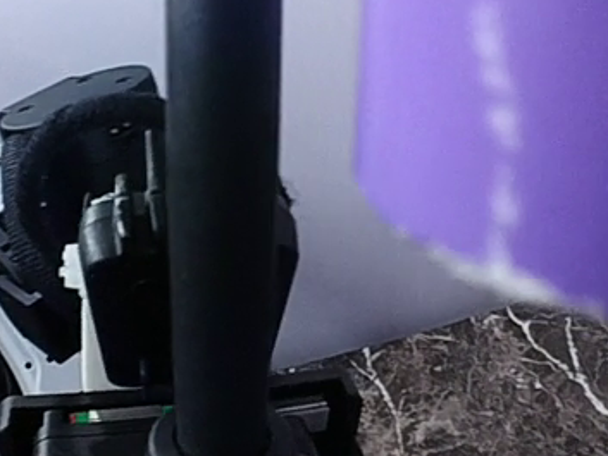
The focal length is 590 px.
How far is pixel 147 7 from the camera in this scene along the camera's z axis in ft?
1.737

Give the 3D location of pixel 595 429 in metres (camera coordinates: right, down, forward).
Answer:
(0.246, 0.167, 0.436)

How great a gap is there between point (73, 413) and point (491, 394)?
0.452m

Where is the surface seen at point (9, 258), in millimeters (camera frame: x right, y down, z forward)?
(-134, 15, 246)

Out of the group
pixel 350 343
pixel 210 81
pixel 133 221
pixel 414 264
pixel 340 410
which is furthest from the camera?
pixel 350 343

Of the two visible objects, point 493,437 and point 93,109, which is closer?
point 93,109

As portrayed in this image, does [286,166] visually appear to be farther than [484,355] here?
Yes

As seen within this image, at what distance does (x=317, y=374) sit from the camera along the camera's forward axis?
16.6 cm

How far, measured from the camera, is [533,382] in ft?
1.671

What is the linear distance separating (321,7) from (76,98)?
0.407 meters

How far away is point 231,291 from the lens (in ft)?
0.201

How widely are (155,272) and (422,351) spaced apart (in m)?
0.546

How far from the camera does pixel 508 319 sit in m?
0.598

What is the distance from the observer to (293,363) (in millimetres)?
723

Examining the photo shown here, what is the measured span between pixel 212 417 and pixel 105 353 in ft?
0.160

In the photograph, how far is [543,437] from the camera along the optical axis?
1.479 feet

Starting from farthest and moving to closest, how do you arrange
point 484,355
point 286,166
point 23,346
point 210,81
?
1. point 286,166
2. point 484,355
3. point 23,346
4. point 210,81

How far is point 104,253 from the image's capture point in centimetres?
8.7

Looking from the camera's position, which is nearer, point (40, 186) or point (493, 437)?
point (40, 186)

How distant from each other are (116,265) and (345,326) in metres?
0.622

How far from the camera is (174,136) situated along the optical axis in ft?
0.189

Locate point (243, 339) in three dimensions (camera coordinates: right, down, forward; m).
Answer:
(-0.006, 0.012, 0.064)

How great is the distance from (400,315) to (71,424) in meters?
0.582
